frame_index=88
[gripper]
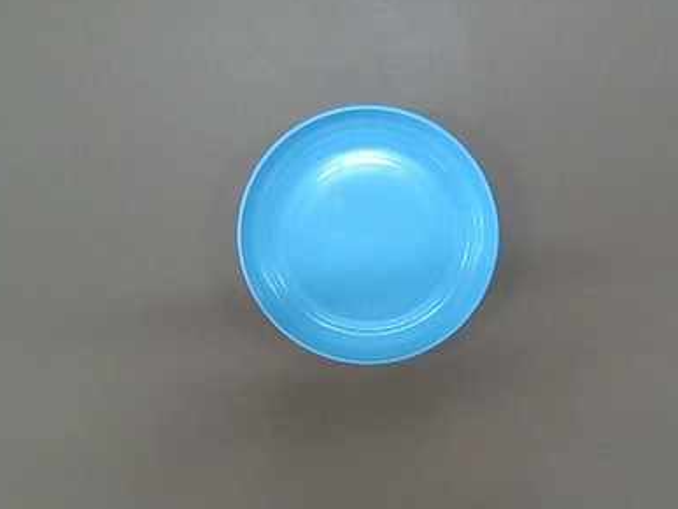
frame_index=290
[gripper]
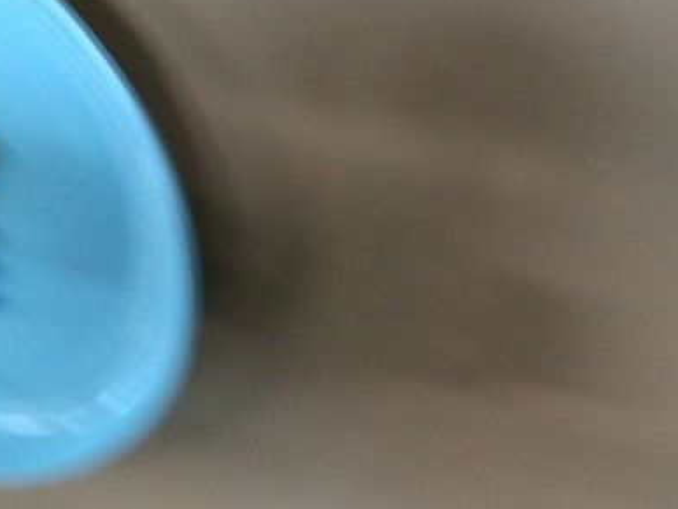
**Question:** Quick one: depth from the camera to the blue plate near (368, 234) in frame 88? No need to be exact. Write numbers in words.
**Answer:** fifty-three centimetres

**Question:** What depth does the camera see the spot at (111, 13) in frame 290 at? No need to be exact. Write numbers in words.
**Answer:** nineteen centimetres

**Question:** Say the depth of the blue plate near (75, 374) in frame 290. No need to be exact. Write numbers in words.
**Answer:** twenty-four centimetres

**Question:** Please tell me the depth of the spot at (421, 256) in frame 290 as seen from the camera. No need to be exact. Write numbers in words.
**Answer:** twenty-one centimetres

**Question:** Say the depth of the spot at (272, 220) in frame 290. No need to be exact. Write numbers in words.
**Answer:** twenty-one centimetres

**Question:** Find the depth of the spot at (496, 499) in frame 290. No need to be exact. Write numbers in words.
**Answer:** twenty-five centimetres

